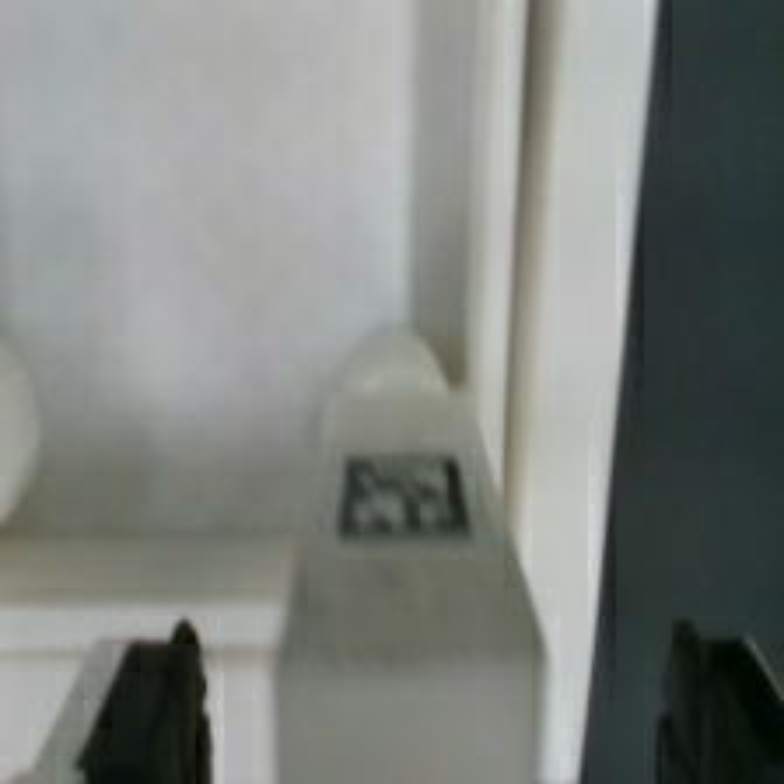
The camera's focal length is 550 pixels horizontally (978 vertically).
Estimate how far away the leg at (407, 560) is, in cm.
8.1
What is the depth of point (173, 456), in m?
0.156
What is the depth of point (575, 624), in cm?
14.0
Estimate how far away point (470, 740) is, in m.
0.071
